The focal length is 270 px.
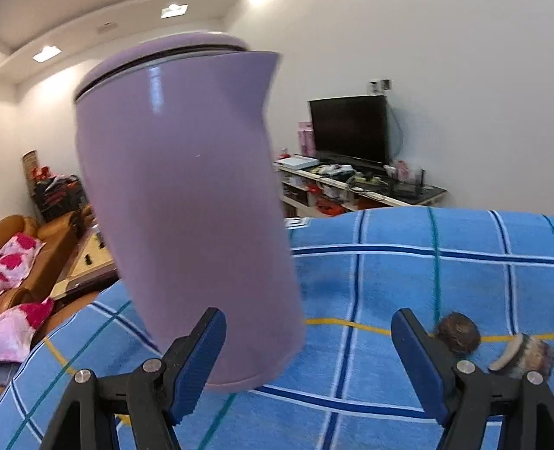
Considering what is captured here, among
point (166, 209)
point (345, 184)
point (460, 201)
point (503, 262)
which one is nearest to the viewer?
point (166, 209)

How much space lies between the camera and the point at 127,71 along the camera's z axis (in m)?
0.09

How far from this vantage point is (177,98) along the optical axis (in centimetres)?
10.4

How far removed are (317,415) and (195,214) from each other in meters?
0.15

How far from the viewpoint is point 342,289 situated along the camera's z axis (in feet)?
0.79

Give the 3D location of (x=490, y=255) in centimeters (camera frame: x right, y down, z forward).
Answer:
(20.3, 2.7, 19.3)

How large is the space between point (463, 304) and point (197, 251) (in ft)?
0.71

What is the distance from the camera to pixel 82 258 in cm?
125.4

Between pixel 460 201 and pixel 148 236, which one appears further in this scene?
pixel 460 201

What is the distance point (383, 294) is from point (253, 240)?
0.14m

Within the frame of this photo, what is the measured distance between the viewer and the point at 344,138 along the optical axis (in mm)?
1799

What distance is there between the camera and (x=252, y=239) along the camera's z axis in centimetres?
14.9

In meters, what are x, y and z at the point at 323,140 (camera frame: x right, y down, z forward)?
(0.361, -0.676, 2.028)

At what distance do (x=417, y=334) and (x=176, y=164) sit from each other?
12.4 cm

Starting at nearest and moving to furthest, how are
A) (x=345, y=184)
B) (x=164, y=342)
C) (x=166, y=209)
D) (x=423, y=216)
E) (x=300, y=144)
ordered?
(x=166, y=209) → (x=164, y=342) → (x=423, y=216) → (x=345, y=184) → (x=300, y=144)

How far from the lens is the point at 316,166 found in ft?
6.87

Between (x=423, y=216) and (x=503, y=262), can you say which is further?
(x=423, y=216)

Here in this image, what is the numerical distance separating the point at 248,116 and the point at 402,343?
12.9cm

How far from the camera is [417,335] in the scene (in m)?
0.08

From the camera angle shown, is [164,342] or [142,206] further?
[164,342]

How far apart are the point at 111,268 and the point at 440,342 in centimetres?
138.8

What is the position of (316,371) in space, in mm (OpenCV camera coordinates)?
(28, 110, 177)

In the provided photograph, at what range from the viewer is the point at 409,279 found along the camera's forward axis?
0.21 meters
